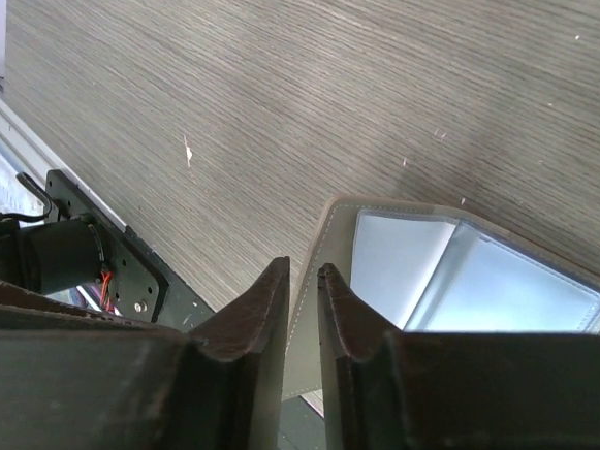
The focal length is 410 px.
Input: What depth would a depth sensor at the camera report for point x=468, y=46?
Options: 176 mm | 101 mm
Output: 176 mm
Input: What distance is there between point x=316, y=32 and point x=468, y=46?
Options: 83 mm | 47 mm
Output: 83 mm
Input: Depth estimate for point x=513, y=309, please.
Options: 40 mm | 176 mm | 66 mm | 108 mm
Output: 176 mm
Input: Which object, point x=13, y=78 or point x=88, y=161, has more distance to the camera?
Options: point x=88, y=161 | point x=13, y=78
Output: point x=13, y=78
